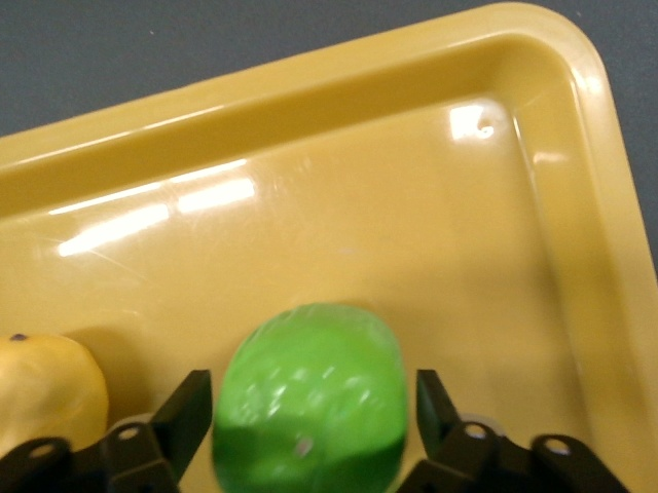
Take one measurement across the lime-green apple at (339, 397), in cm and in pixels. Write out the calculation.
True size ≈ 6.3 cm
Endpoints: (219, 397), (407, 397)
Size in the image = 407 - 219 = 188 px
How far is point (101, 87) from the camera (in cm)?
19.0
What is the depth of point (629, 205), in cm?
15.2
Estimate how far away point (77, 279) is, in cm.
18.9
